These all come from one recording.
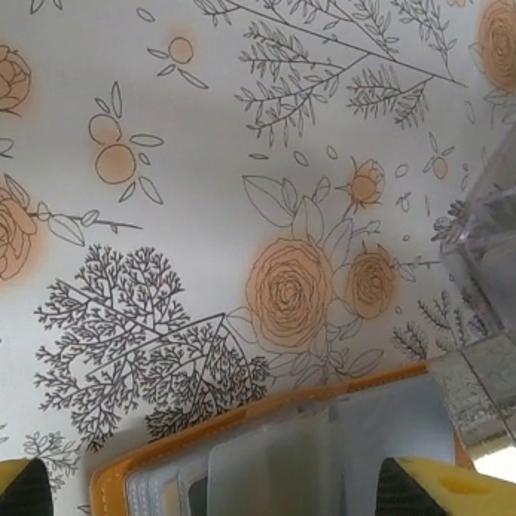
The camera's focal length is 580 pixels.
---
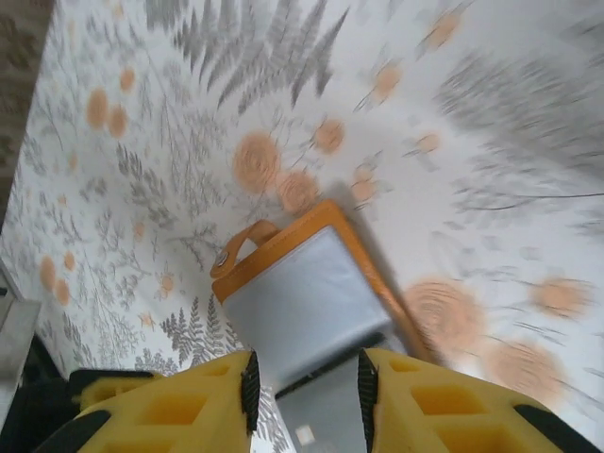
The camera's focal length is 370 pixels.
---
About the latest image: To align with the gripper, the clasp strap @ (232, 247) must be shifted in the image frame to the right.
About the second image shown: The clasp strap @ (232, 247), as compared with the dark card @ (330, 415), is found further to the left in the image.
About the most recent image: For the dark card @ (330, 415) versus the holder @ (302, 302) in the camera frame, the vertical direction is down.
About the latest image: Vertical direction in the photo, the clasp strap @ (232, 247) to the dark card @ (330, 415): down.
